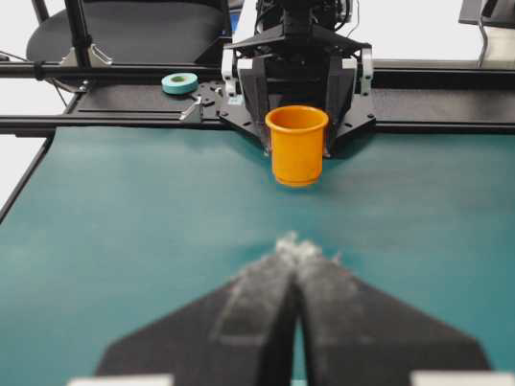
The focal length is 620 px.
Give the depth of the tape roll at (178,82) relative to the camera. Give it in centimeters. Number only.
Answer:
86.0
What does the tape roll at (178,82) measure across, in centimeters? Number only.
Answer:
5.0
